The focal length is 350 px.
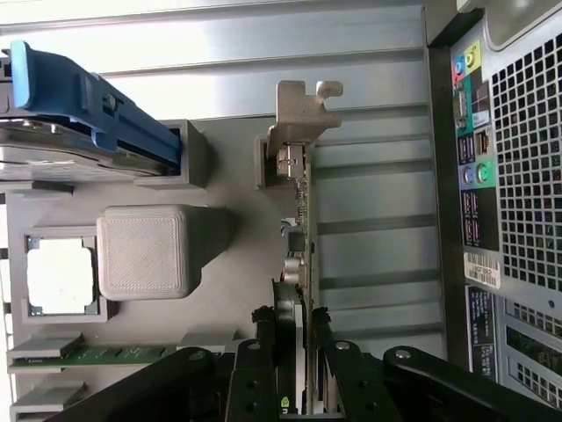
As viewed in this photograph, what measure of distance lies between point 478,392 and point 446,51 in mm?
218

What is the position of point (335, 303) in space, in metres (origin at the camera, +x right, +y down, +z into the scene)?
(0.039, 0.063, 0.248)

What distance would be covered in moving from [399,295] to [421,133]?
0.117 meters

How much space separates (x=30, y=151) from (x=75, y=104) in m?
0.035

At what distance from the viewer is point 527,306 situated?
0.174 meters

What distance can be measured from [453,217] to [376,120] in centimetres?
8.5

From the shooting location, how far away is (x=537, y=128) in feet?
0.520

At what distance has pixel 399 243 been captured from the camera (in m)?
0.246

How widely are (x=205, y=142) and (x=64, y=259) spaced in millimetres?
121

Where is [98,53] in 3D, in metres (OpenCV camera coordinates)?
(-0.131, -0.117, 0.246)

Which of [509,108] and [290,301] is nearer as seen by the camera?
[290,301]

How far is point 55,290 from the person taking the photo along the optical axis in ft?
0.742

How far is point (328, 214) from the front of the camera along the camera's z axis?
24.7cm

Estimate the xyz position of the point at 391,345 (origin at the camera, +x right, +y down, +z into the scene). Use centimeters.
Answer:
(8.0, 9.4, 24.8)

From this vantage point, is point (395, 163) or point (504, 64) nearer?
point (504, 64)

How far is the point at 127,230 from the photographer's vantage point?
0.101 m

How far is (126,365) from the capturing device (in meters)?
0.216

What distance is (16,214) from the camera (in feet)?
0.789

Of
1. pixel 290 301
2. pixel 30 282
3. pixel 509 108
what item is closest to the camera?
pixel 290 301

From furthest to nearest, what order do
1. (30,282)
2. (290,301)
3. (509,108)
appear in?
(30,282) → (509,108) → (290,301)

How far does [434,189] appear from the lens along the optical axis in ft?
0.790

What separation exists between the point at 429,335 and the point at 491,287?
6.3cm
